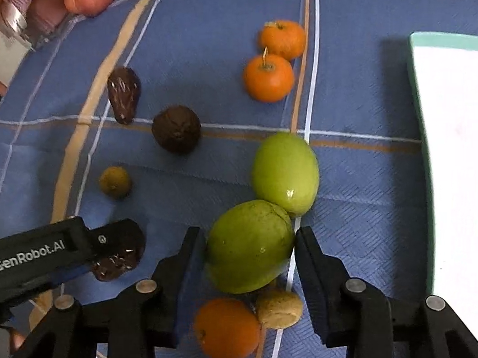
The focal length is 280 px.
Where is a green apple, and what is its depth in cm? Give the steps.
Position in the image: (284, 176)
Opposite edges: (255, 155), (318, 186)
Apparent span = sqrt((318 - 255)^2 + (186 - 155)^2) = 70 px
True span ≈ 3.9 cm
Depth = focal length * true span / apparent span = 280 * 3.9 / 70 = 15.6 cm
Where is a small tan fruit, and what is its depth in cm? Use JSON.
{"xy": [279, 310], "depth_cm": 13.0}
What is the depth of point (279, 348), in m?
0.137
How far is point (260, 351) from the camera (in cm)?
13.9
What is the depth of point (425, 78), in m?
0.164
